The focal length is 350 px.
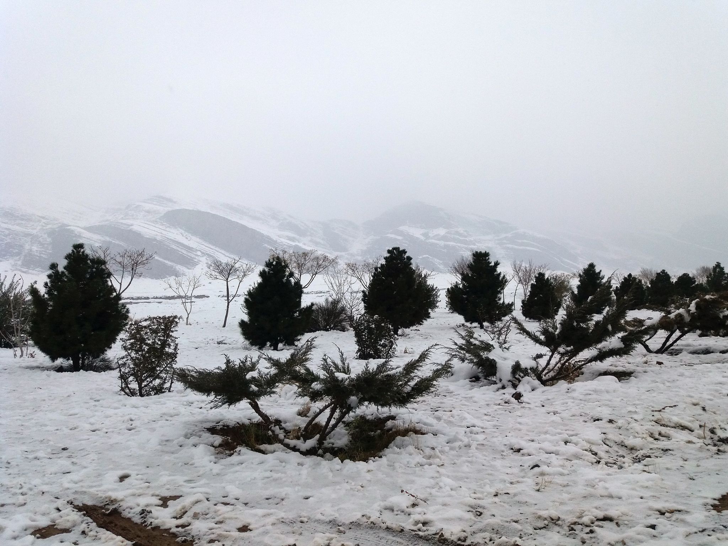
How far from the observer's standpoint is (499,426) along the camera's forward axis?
5.23 m

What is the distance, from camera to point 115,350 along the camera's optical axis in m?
14.7

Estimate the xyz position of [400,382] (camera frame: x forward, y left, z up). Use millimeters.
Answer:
(4641, -486, -1444)

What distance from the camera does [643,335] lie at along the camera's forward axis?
305 inches

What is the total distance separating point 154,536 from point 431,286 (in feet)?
74.6

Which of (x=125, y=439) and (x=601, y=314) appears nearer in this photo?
(x=125, y=439)

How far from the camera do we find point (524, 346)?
533 inches

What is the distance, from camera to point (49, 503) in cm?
322

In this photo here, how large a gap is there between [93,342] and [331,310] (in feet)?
45.0

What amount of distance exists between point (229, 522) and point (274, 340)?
14.0m

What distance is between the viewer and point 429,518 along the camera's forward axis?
2.98 meters

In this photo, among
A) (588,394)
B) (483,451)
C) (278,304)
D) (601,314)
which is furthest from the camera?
(601,314)

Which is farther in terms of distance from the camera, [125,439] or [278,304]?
[278,304]

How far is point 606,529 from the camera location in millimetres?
2686

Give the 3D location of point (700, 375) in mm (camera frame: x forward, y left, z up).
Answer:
(6602, -6322, -1927)

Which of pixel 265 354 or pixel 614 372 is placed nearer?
pixel 265 354

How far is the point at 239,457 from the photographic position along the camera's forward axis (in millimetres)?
4254

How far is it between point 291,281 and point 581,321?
13048mm

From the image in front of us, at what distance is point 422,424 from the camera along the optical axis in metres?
5.35

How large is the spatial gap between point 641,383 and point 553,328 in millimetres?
1710

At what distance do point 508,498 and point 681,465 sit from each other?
2008mm

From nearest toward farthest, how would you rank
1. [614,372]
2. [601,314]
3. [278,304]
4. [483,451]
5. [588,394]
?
[483,451]
[588,394]
[614,372]
[278,304]
[601,314]

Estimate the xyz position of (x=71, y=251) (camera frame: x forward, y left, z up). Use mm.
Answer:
(11812, 9819, 735)
